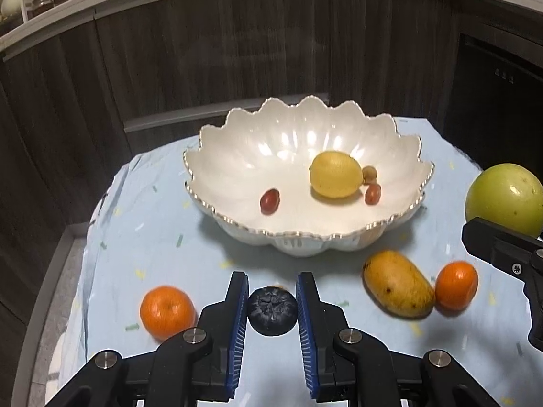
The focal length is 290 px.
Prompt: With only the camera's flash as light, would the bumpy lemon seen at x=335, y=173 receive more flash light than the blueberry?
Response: no

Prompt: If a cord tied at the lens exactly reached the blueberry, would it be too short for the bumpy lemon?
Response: yes

